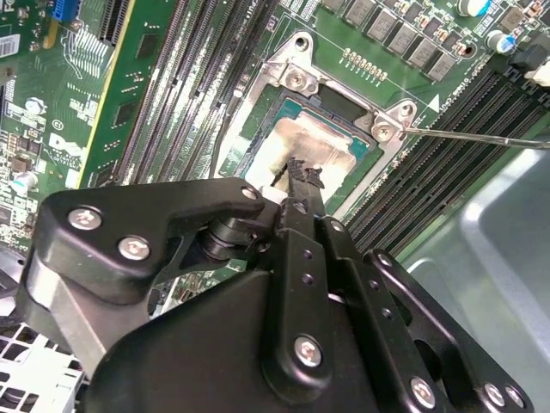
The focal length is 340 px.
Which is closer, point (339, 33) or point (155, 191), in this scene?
point (155, 191)

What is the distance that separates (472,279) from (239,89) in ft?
0.463

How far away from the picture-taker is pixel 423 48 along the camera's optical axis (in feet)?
0.449

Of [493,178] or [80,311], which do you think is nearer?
[80,311]

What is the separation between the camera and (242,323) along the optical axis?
0.227 ft

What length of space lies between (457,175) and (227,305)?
0.148 metres

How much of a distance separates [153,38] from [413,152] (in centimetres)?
12.5

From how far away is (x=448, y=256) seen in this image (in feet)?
0.593

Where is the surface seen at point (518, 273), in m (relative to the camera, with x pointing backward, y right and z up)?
(-0.145, 0.106, -0.029)

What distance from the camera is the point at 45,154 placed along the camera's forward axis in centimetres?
17.0

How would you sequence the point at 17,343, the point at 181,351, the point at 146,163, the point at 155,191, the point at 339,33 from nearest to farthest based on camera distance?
the point at 181,351
the point at 155,191
the point at 339,33
the point at 146,163
the point at 17,343

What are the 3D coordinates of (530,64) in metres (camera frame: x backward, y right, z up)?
(-0.126, 0.096, 0.052)

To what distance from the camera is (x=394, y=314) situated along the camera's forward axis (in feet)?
0.284

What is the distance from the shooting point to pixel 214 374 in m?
0.057

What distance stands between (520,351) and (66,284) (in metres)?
0.156

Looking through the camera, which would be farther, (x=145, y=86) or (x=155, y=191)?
(x=145, y=86)

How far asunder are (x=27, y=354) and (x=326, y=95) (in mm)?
256

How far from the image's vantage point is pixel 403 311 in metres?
0.106

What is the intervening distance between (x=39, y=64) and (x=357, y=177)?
15.4 centimetres

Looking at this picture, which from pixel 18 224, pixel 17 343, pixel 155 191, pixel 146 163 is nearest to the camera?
pixel 155 191

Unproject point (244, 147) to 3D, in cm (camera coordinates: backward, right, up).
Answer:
(-16.3, -1.4, 2.7)

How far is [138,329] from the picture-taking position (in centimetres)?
6.0

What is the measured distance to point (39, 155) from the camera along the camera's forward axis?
0.171m
